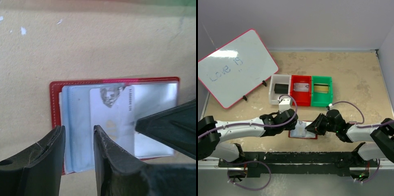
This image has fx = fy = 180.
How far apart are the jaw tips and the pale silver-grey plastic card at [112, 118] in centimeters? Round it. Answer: 7 cm
